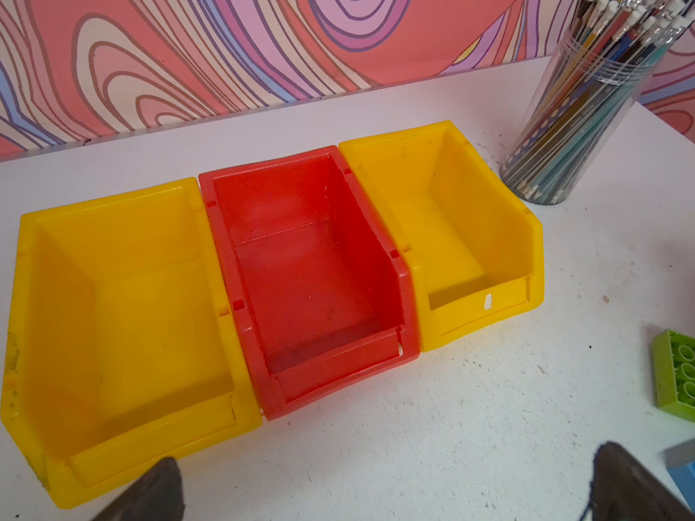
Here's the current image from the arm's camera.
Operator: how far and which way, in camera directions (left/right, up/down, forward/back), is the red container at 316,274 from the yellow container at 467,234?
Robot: left by 0.148 metres, then down by 0.038 metres, then back by 0.025 metres
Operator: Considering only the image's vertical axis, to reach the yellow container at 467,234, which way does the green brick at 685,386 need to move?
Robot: up
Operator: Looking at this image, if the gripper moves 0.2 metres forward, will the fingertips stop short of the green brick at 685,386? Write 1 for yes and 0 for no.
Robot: 0
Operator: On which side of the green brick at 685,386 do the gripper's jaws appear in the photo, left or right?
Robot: left
